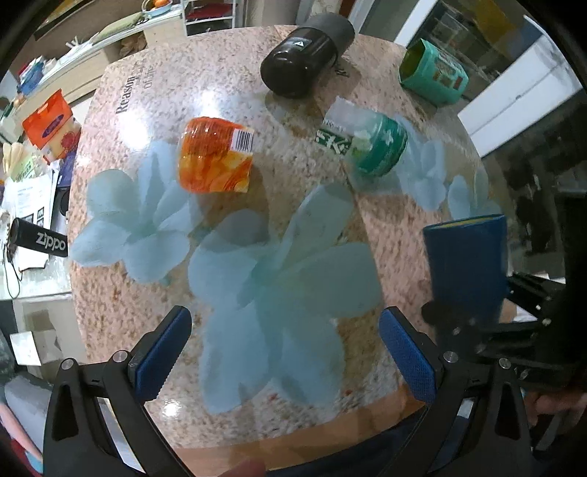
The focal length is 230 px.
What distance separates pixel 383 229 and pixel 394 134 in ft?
0.323

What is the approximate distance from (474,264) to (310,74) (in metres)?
0.232

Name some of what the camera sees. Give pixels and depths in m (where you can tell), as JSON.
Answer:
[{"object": "green-and-clear jar", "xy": [363, 143]}, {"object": "black cylinder", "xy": [306, 55], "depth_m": 0.176}, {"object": "teal box", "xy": [433, 72]}, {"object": "speckled round table", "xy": [183, 88], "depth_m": 0.217}, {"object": "orange packet", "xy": [215, 160], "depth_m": 0.148}]

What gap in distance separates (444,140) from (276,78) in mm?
279

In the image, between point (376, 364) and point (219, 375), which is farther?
point (376, 364)

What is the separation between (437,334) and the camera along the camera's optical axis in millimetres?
141

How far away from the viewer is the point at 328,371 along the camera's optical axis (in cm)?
18.7

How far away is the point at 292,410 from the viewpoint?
0.571ft

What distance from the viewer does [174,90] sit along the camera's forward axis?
0.214 m

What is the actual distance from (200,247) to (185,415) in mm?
170

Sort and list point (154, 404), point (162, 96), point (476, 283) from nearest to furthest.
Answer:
point (476, 283) < point (154, 404) < point (162, 96)

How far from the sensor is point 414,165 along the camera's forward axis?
24.8 cm

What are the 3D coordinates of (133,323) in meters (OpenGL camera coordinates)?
(-0.147, -0.075, -0.165)

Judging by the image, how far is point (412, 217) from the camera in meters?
0.232

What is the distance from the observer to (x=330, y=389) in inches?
7.22

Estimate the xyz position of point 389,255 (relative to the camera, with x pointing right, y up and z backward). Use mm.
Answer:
(103, -12, -217)

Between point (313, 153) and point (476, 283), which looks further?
point (313, 153)

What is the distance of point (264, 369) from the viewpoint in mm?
179
